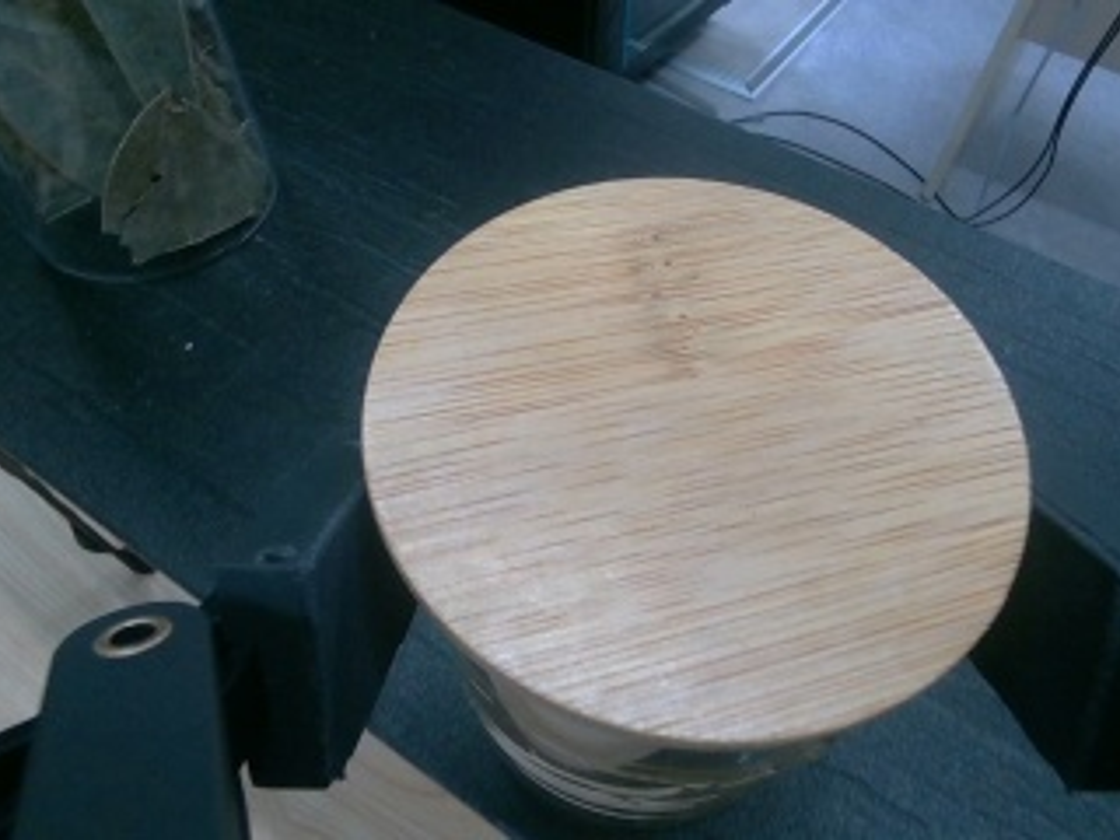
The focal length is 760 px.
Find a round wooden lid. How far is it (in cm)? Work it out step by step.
Location: (694, 442)
Opposite edges: (374, 377), (1020, 547)
Apparent size = √((1020 − 374)² + (547 − 377)²) = 668 px
Actual size ≈ 6.5 cm
Depth = focal length × actual size ÷ apparent size = 760 × 6.5 ÷ 668 = 7.4 cm
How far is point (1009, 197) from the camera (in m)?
1.491
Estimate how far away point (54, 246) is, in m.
0.175
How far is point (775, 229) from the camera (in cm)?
9.2
